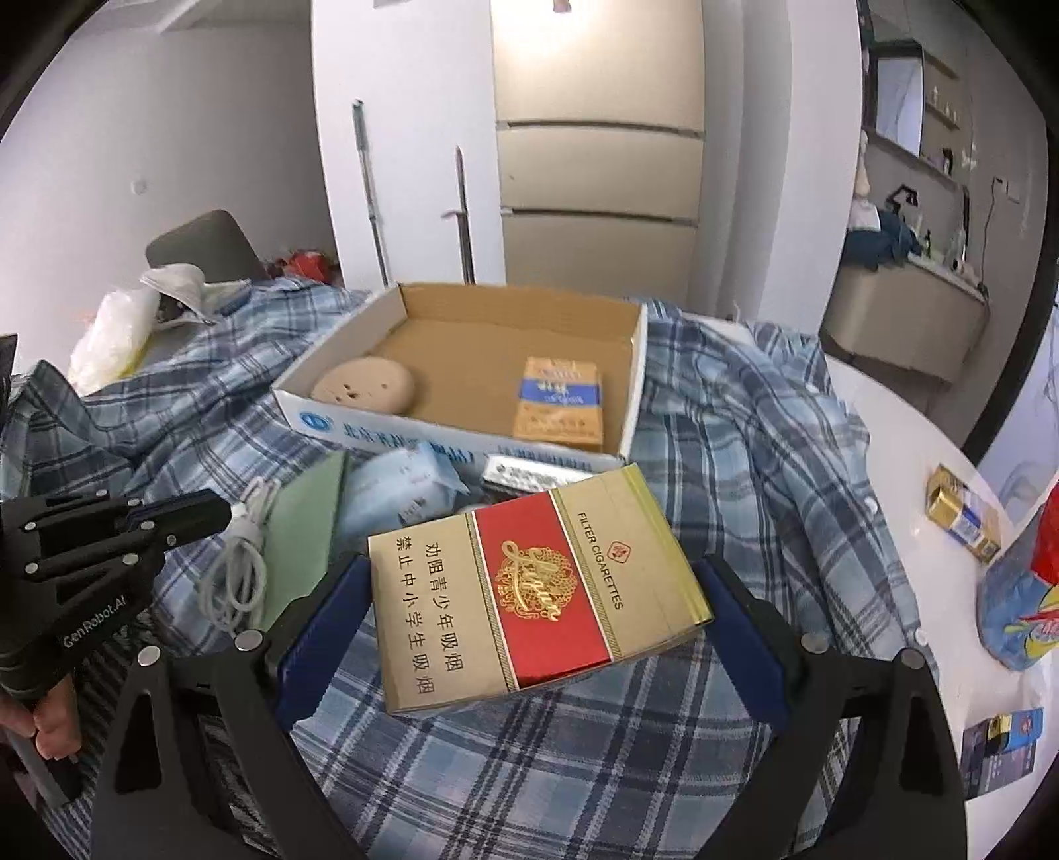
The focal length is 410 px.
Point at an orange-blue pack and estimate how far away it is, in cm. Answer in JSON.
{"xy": [561, 404], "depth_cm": 25.8}
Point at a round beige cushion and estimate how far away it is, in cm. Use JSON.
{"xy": [365, 387], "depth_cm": 28.2}
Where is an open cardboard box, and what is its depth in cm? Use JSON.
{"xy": [464, 440], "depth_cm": 21.7}
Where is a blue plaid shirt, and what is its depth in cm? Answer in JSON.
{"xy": [729, 424], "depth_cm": 26.4}
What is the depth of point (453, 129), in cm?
120.4
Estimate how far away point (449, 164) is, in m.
1.31
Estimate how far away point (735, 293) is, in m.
1.28
